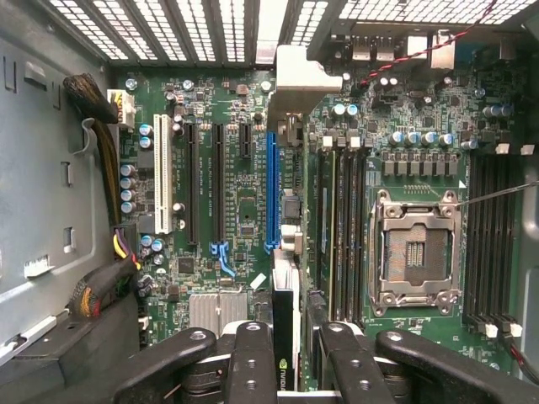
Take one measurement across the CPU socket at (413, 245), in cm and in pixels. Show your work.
Real span: about 8.4 cm
Edge pixels: (413, 305), (414, 202)
Span in pixels = sqrt((414 - 413)^2 + (305 - 202)^2) = 103 px
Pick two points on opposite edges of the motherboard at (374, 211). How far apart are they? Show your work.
Real span: about 30.8 cm
Edge pixels: (123, 199), (513, 219)
Span in pixels = sqrt((513 - 123)^2 + (219 - 199)^2) = 391 px
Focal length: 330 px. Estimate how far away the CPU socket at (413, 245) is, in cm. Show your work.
Depth = focal length * real span / span in pixels = 330 * 8.4 / 103 = 26.9 cm
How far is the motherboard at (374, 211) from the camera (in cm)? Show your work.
Depth = focal length * real span / span in pixels = 330 * 30.8 / 391 = 26.0 cm
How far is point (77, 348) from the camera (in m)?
0.156
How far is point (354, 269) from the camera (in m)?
0.263
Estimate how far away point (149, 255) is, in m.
0.250
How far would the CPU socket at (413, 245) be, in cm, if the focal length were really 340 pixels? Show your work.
Depth = focal length * real span / span in pixels = 340 * 8.4 / 103 = 27.7 cm
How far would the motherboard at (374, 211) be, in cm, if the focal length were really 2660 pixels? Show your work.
Depth = focal length * real span / span in pixels = 2660 * 30.8 / 391 = 209.5 cm
